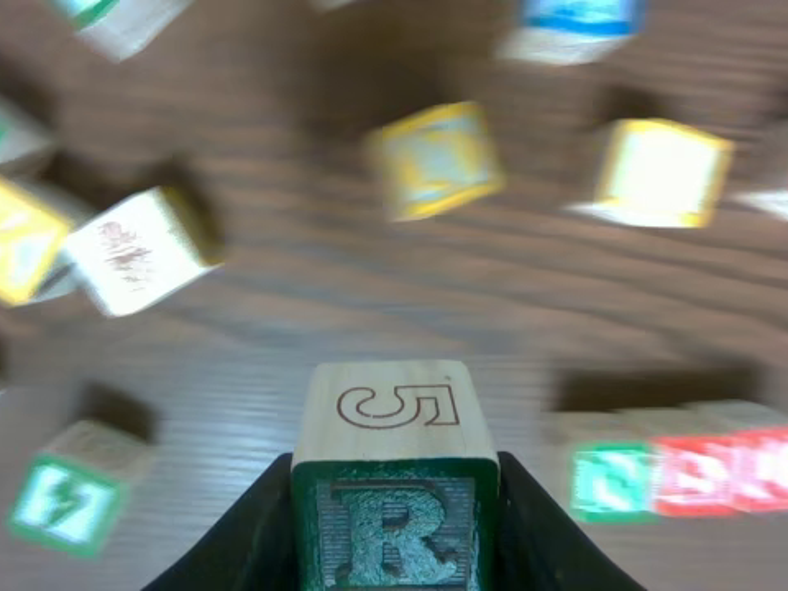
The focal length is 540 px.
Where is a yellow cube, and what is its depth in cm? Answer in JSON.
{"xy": [435, 163], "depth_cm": 16.8}
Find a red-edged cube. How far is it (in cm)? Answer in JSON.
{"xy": [695, 448], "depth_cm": 18.9}
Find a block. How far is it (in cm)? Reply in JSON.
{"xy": [394, 465], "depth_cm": 7.6}
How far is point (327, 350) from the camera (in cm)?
20.4
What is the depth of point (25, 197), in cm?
16.1
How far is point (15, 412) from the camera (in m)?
0.198
